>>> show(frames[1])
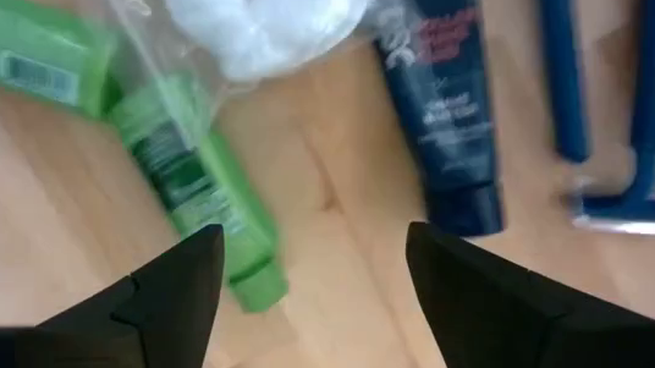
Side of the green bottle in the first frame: left.
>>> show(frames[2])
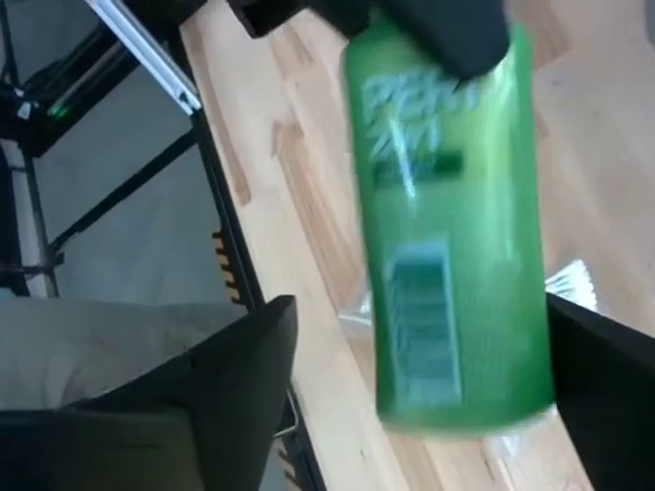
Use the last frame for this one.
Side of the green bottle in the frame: right.
